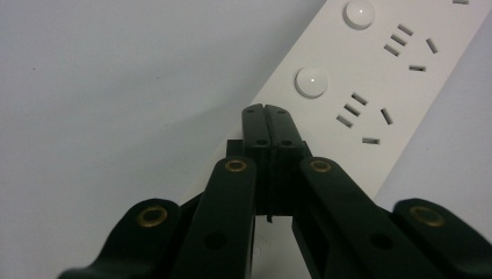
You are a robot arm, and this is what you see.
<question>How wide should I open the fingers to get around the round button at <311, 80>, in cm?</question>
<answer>1.5 centimeters.</answer>
